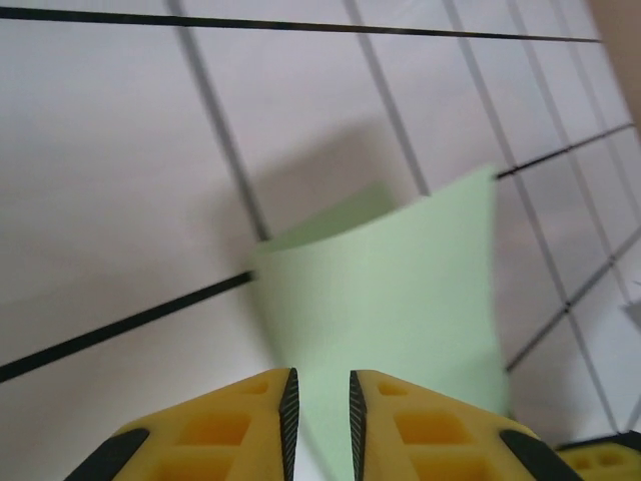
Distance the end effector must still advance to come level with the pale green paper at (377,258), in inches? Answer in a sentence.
The fingertips would come level with the pale green paper at (377,258) after a forward move of 2.1 inches.
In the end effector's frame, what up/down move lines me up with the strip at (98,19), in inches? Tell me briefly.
It's 3.2 inches up in the gripper's frame.
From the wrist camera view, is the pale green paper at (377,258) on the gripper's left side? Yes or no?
No.
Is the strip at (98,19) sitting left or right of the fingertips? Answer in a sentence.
In this image, the strip at (98,19) sits on the gripper's left.
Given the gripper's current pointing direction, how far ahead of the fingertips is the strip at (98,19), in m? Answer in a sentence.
The approach depth from the fingertips to the strip at (98,19) is about 0.082 metres.
